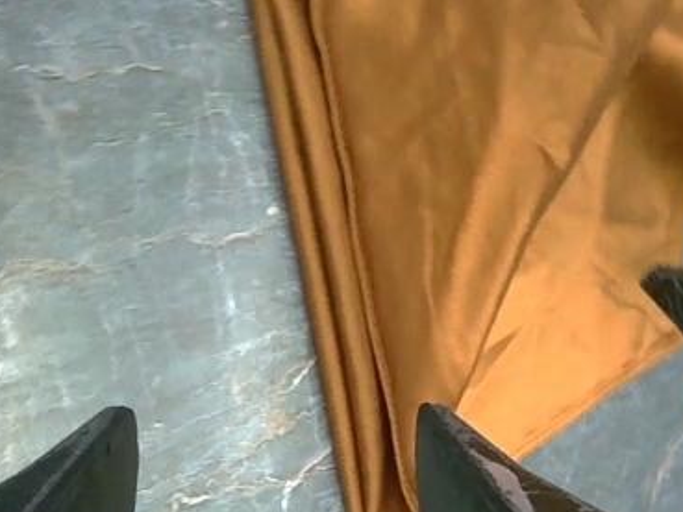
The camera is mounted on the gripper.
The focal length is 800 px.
Question: Estimate the camera's range to pixel (400,135). (Unit: mm)
Answer: 303 mm

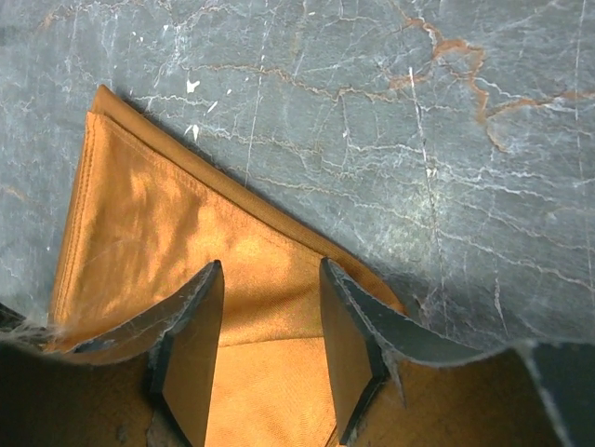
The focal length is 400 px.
Question: Estimate the camera's range to pixel (187,80). (Unit: mm)
Answer: 214 mm

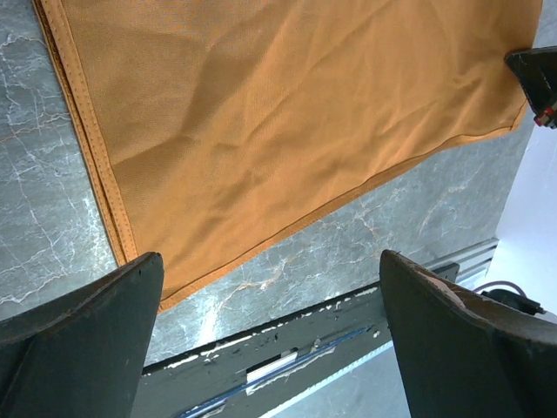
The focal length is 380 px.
Question: Estimate the camera's range to pixel (431,251). (Unit: mm)
Answer: 567 mm

